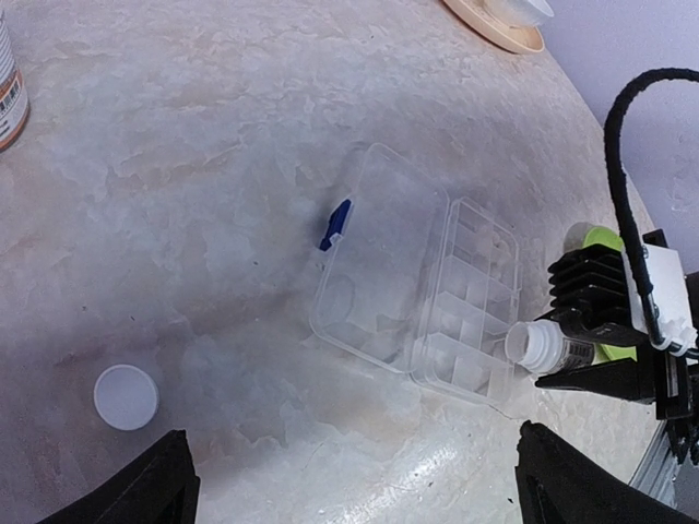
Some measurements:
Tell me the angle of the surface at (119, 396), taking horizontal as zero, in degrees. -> 2 degrees
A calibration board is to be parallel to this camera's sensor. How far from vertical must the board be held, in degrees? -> 58 degrees
